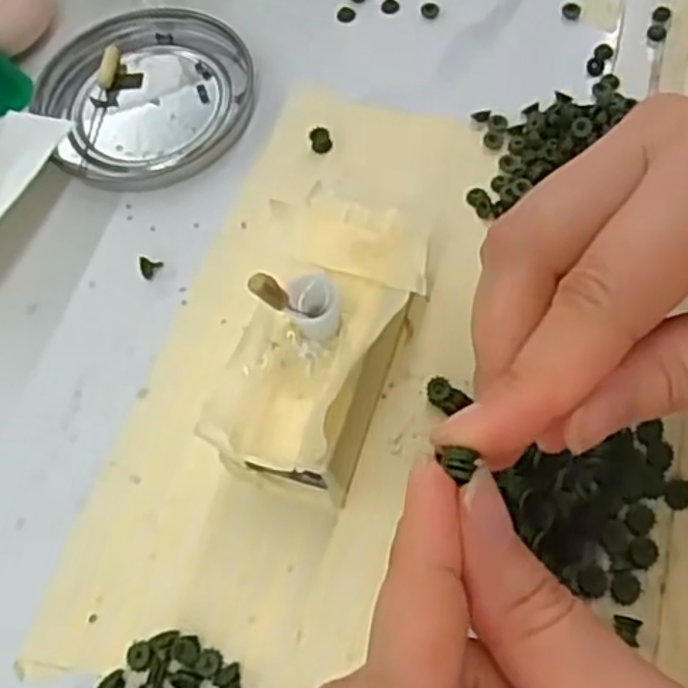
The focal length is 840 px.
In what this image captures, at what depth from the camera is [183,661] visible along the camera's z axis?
0.235m

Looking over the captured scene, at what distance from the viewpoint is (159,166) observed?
0.304 meters

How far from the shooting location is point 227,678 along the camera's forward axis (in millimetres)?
233

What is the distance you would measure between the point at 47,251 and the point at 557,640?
214 millimetres

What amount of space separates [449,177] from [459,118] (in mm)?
27

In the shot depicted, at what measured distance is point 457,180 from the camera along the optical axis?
286 millimetres

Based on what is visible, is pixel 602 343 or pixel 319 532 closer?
pixel 602 343

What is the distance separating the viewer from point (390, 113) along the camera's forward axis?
30.2 centimetres

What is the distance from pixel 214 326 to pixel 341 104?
9.5cm

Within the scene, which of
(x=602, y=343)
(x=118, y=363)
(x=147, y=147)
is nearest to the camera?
(x=602, y=343)

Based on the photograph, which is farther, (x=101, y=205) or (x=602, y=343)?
(x=101, y=205)

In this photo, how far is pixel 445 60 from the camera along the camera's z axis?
0.311 metres

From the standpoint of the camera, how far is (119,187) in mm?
303

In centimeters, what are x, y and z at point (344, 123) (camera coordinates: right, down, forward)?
(0.1, -8.1, 30.2)

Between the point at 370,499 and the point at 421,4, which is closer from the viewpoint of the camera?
the point at 370,499

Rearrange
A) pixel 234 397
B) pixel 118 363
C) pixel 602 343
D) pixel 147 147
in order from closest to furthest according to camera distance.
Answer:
pixel 602 343 < pixel 234 397 < pixel 118 363 < pixel 147 147

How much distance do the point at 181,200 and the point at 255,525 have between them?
0.115 meters

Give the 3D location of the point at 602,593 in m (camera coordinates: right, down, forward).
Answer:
(0.069, 0.065, 0.227)

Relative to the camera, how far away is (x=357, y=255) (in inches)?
9.52

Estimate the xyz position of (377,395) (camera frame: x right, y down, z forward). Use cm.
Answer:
(1.1, 1.5, 26.0)

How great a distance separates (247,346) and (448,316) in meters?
0.067

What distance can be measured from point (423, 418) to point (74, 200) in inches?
5.68

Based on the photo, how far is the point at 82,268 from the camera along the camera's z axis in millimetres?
293
